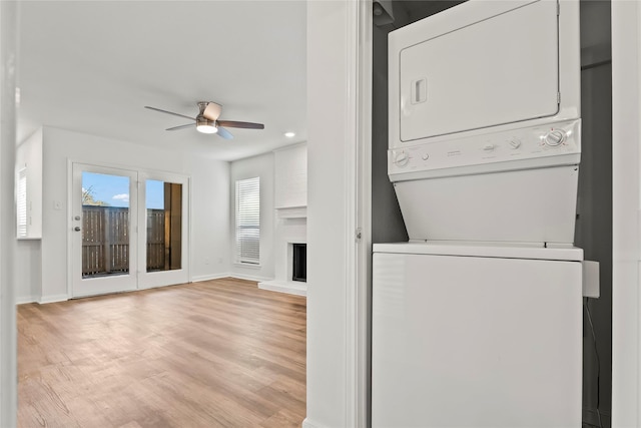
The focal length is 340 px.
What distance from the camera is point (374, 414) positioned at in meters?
1.36

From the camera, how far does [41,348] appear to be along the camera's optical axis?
2748 millimetres

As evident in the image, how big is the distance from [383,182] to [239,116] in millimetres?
2949

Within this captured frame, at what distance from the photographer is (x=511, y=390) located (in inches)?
42.0

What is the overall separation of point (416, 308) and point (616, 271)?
599 millimetres

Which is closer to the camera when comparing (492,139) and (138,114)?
(492,139)

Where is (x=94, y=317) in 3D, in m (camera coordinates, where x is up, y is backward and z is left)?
(-1.12, -3.69, 2.45)

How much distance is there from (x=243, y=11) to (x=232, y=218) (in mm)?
4984

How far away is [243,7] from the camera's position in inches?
83.2

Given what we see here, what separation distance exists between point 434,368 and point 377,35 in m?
1.55

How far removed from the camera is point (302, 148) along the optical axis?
543 centimetres

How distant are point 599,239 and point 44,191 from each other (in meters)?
5.64

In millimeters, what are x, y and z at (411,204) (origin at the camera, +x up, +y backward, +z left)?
(39, -1484, -395)

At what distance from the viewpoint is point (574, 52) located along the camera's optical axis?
108 cm

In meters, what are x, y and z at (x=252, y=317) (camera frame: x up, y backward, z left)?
(-1.11, -3.66, 0.73)

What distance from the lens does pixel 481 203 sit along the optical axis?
1312 millimetres

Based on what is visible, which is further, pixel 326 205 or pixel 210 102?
pixel 210 102

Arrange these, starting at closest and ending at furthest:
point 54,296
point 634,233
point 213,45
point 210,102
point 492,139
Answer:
point 634,233
point 492,139
point 213,45
point 210,102
point 54,296

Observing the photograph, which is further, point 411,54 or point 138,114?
point 138,114

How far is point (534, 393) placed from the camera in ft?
3.37

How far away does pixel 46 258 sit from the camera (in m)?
4.43

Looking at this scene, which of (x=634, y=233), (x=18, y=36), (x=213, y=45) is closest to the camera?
(x=18, y=36)

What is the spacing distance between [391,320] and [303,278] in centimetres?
426
